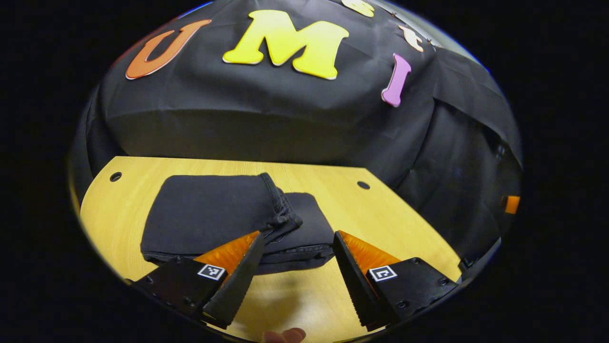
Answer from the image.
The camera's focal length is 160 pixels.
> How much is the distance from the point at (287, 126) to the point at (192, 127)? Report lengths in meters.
About 0.287 meters
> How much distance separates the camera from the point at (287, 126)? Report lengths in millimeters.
About 429 millimeters
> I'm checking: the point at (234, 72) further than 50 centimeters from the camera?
Nope
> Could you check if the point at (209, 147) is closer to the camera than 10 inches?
Nope
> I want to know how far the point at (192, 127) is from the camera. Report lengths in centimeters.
About 32.8 centimeters
